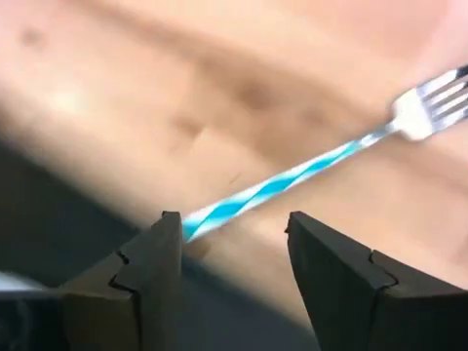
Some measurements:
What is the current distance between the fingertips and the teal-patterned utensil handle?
10.1 cm
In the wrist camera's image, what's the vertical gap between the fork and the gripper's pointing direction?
up 3.2 cm
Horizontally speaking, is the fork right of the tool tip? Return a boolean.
true
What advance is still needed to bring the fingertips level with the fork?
8.8 cm
